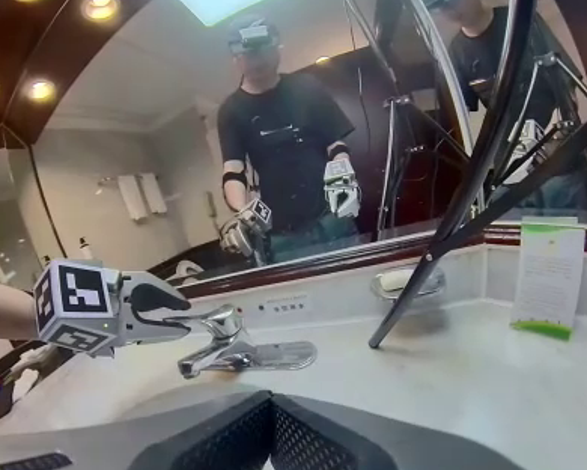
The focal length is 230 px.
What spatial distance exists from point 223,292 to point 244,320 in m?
0.075

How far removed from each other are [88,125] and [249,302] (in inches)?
76.32

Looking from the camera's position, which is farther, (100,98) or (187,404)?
(100,98)

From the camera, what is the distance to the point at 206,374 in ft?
1.130

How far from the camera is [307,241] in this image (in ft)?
3.324

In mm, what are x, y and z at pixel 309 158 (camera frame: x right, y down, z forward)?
(66, -308, 925)

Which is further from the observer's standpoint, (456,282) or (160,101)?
(160,101)

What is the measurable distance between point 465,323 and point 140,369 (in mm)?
657

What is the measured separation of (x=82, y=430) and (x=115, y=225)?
1549 mm

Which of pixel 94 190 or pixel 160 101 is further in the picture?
pixel 160 101

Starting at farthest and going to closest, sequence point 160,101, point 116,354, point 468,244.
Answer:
point 160,101, point 116,354, point 468,244

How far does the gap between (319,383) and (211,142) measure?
1.996 m

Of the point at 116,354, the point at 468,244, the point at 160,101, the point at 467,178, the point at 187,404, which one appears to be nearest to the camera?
the point at 467,178

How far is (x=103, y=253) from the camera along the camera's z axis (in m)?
1.239

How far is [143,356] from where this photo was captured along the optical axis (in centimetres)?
45.4

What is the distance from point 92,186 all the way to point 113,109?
26.52 inches

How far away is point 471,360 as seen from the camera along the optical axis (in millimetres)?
225

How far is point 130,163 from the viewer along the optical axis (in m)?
1.611

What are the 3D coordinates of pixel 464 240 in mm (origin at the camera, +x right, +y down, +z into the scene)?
(139, 0, 165)

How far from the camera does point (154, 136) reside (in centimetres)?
186.1

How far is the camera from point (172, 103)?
1.738m

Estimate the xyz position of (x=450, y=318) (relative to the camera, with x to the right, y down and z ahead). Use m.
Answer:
(0.258, 0.125, 0.317)

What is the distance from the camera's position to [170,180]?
6.292 feet
